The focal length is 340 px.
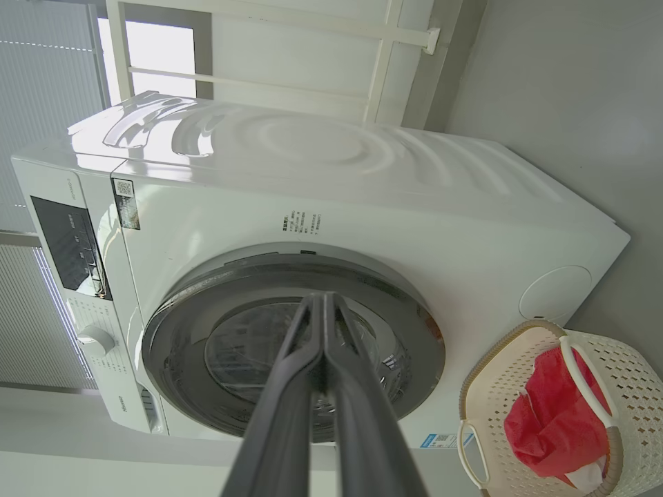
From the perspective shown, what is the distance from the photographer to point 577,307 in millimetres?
515

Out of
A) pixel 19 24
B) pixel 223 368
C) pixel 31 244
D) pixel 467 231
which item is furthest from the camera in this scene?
pixel 31 244

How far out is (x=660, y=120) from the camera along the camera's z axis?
1.468 feet

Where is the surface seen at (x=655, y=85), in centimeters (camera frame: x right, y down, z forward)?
(43.7, -21.9, 45.5)

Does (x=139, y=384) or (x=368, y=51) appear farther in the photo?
(x=368, y=51)

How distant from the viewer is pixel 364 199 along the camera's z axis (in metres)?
0.41

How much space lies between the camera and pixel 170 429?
65.9 cm

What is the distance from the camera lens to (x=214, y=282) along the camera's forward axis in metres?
0.41

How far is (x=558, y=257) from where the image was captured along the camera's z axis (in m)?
0.47

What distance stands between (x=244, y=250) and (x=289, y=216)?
7.6 cm

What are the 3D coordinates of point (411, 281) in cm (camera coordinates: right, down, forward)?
(11.1, 4.7, 48.1)

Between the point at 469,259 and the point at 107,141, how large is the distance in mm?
525

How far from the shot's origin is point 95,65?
3.575ft

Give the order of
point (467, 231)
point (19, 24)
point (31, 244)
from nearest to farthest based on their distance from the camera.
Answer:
1. point (467, 231)
2. point (19, 24)
3. point (31, 244)

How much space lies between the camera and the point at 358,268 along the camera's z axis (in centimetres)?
41.3

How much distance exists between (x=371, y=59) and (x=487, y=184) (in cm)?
81.7

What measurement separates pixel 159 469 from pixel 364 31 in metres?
2.17

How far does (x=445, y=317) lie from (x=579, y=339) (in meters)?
0.17

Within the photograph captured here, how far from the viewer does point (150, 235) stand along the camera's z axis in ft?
1.37

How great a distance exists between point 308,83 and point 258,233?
91.5 centimetres

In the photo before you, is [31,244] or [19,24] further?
[31,244]

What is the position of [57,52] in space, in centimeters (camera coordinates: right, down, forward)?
(-93.5, -67.2, 105.4)

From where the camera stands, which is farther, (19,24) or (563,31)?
(19,24)
